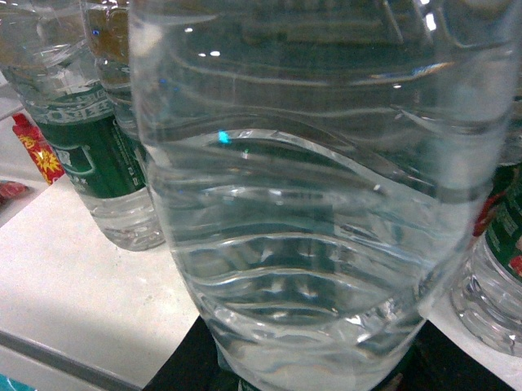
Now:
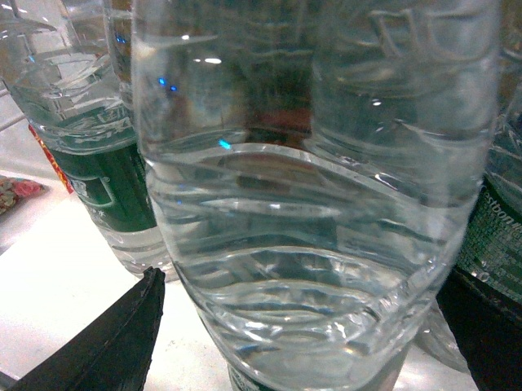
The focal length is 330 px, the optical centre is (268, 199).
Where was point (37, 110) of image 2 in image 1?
[27, 89]
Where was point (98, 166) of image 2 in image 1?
[79, 135]
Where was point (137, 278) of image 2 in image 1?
[118, 246]
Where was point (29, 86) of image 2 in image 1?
[21, 65]
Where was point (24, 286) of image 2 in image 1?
[14, 259]
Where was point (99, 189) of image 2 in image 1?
[81, 157]
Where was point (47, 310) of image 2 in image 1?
[36, 278]
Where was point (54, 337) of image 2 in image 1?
[43, 299]
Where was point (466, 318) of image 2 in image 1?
on the gripper
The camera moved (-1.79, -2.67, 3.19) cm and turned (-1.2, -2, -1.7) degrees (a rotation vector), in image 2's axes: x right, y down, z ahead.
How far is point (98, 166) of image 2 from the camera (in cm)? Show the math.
Match in image 1: (79, 135)
Lens distortion: small
With the camera's turn undone = (79, 135) rotated by (1.2, 2, 1.7) degrees = (95, 124)
Parallax in y = 124 - 166 = -42 px
Pixels from centre = 124 - 199 = -75 px
Depth = (focal length × move down - pixels from centre × move ahead) / parallax = (330 × (-2.67) - (-75) × 3.19) / (-42) = (-881.1 - (-239.25)) / (-42) = -641.85 / (-42) = 15.3 cm
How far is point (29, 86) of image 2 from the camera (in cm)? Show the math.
Match in image 1: (21, 65)
Lens distortion: small
With the camera's turn undone = (21, 65) rotated by (1.2, 2, 1.7) degrees = (41, 53)
Parallax in y = 53 - 86 = -33 px
Pixels from centre = 53 - 199 = -146 px
Depth = (focal length × move down - pixels from centre × move ahead) / parallax = (330 × (-2.67) - (-146) × 3.19) / (-33) = (-881.1 - (-465.74)) / (-33) = -415.36 / (-33) = 12.6 cm
